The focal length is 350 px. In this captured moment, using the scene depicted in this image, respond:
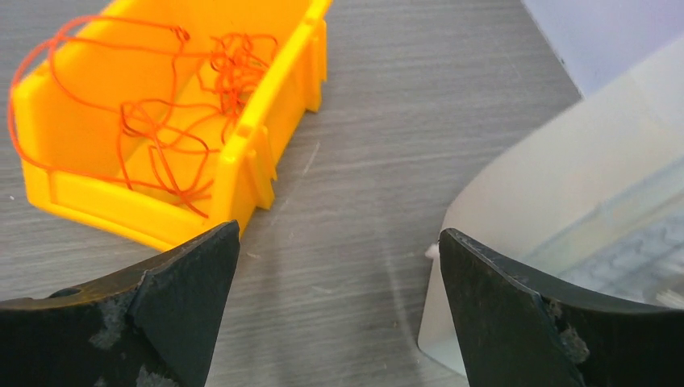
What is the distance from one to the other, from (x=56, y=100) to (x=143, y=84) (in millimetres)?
62

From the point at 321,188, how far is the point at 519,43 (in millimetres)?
247

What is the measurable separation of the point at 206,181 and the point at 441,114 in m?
0.187

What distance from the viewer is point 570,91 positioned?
303 millimetres

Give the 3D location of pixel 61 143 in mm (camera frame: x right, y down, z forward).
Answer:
(-161, -29, 196)

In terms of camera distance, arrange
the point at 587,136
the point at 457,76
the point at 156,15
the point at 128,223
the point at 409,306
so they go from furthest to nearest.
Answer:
the point at 457,76 > the point at 156,15 > the point at 409,306 > the point at 128,223 > the point at 587,136

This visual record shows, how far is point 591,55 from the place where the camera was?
33.1cm

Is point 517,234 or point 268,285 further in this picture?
point 268,285

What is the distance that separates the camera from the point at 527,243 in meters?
0.125

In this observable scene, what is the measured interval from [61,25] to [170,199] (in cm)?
22.4

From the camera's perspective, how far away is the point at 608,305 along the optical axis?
0.221ft

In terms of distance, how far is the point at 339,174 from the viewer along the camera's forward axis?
0.249 metres

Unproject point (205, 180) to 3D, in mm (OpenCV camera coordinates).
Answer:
(-95, -10, 238)

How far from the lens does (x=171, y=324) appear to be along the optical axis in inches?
3.67

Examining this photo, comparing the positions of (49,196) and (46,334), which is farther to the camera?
(49,196)

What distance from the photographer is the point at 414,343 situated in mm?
196

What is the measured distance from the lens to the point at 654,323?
4.7cm

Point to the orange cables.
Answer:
[234, 68]
